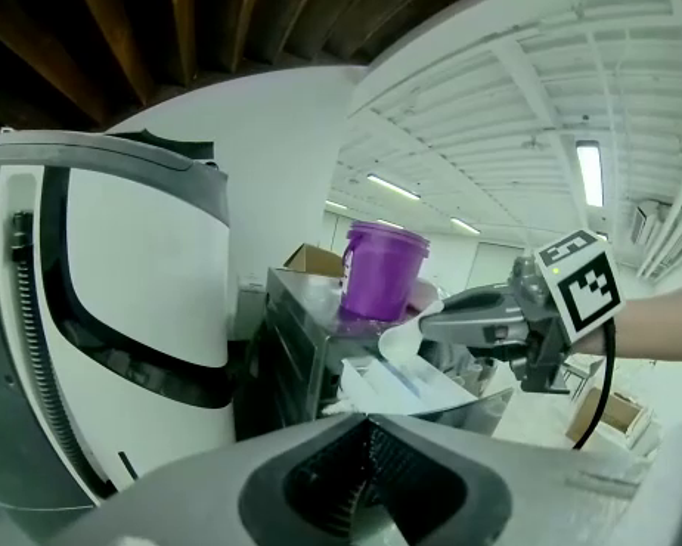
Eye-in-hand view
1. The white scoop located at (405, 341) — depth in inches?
9.2 inches
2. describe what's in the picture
A wide-angle indoor view of a hand-held gripper with a marker cube holding a white scoop near a purple bucket on a metal surface, with a large white and grey machine on the left.
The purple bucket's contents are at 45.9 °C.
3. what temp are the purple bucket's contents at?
45.9 °C
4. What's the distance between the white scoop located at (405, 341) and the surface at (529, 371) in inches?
5.4 inches
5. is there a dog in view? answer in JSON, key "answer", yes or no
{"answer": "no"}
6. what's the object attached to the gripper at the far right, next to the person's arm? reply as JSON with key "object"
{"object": "white cube with black square marker patterns"}
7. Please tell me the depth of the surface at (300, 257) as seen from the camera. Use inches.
47.1 inches
